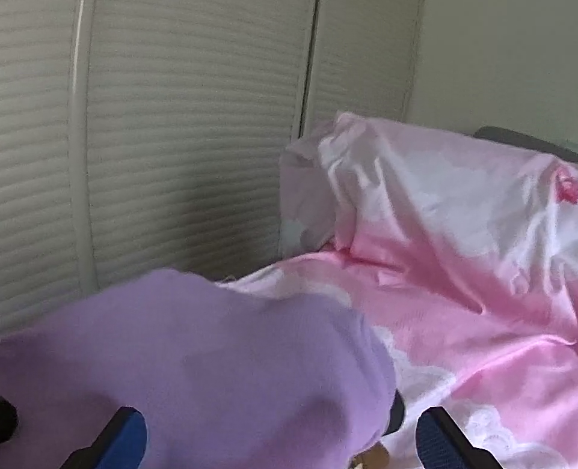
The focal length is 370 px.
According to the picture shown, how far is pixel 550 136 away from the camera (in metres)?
1.551

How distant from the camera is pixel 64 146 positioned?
780mm

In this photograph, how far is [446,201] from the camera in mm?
432

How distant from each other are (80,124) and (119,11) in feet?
1.043

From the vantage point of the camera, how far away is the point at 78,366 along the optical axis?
0.133m

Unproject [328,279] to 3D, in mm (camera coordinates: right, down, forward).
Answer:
(44, 50, 413)

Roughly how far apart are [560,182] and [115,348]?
20.32 inches

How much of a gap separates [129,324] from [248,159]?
117.3cm

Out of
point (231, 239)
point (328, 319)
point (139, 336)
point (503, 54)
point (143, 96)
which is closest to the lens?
point (139, 336)

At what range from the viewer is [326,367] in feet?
0.517

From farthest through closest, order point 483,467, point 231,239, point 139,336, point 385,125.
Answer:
point 231,239
point 385,125
point 139,336
point 483,467

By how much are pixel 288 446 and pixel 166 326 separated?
0.272ft

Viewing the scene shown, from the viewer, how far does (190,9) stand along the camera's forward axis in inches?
35.94

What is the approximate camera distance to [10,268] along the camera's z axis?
742 millimetres

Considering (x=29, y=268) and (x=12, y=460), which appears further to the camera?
(x=29, y=268)

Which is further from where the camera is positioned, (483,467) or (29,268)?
(29,268)

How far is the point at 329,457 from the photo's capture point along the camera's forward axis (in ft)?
0.421

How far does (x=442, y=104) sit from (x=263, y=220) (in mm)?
1303

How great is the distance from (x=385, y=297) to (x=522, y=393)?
177mm

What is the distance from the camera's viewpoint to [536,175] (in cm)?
41.2

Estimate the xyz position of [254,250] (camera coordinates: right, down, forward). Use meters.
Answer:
(-0.134, 0.063, 1.458)

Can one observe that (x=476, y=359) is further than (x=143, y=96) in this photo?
No

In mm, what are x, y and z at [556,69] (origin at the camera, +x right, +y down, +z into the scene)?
(1381, -952, 1446)
